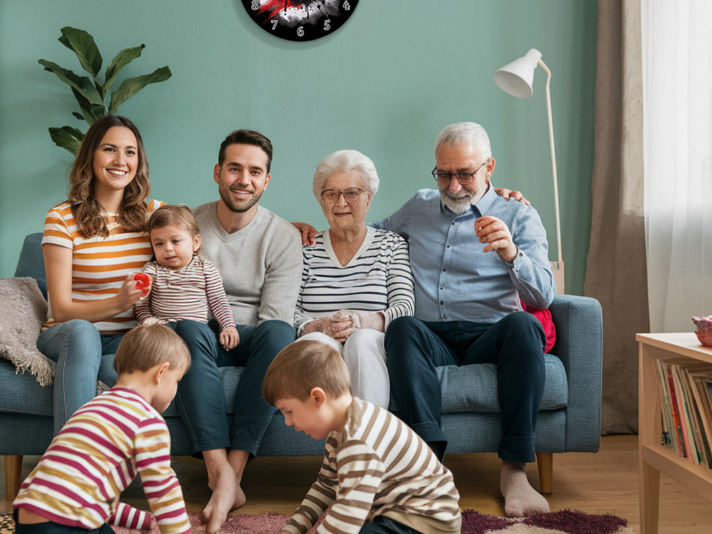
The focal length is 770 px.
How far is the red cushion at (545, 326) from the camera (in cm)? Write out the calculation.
Endpoints: (521, 301), (546, 353)
Real size ≈ 17.2 cm
Size in the image = √((546 - 521)² + (353 - 301)²) = 58 px
Distance from the camera = focal length · real size / size in the image = 770 · 17.2 / 58 = 228.3 cm
